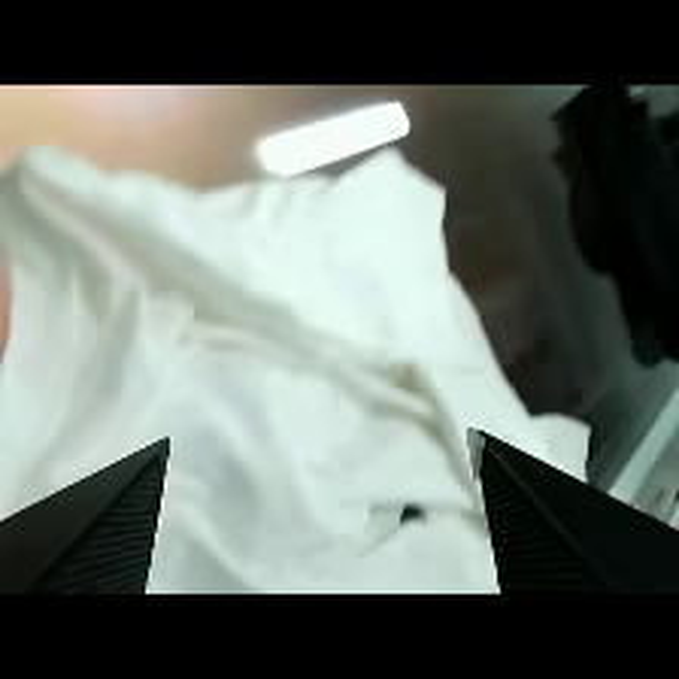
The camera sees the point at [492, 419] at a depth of 58.6 cm.
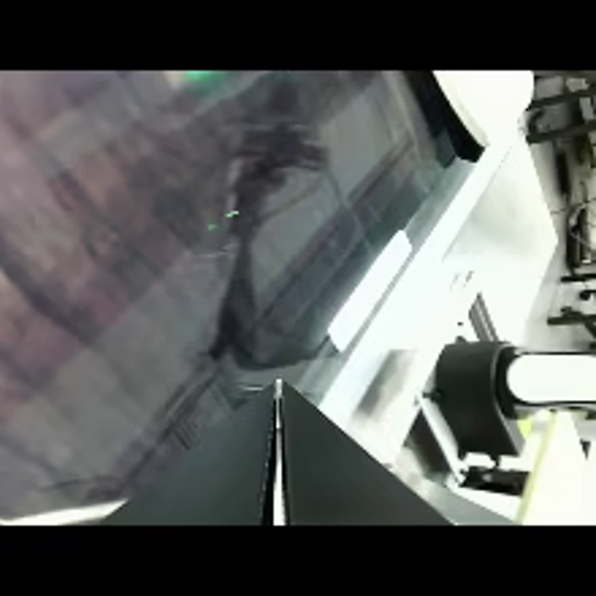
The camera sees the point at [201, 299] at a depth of 52.6 cm.
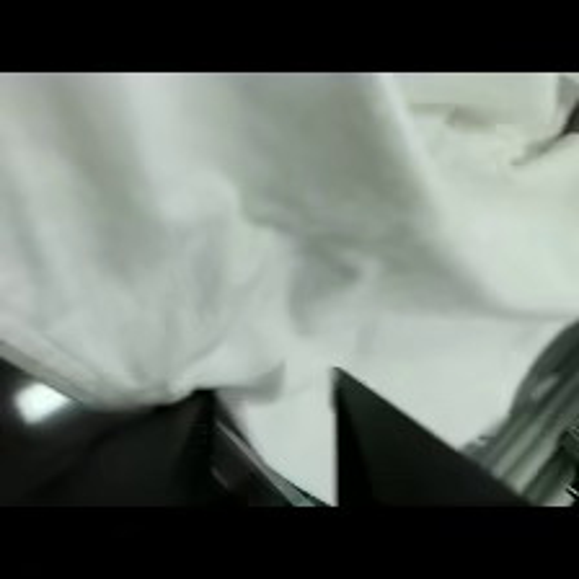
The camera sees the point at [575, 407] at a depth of 48.7 cm.
